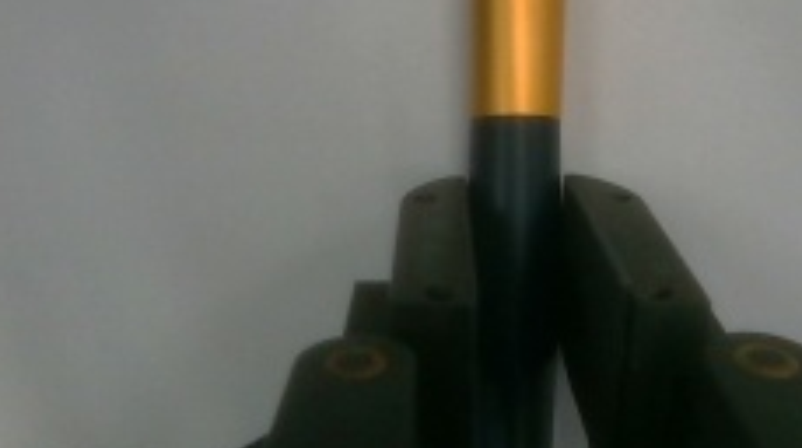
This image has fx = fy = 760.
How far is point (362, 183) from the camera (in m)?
0.114
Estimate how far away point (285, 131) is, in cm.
11.5
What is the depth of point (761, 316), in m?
0.111
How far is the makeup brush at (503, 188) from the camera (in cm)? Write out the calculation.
True size ≈ 1.0 cm
Opposite edges: (471, 188), (558, 188)
Size in pixels = 558 - 471 = 87 px
Depth = focal length * true size / size in pixels = 760 * 1.0 / 87 = 8.7 cm
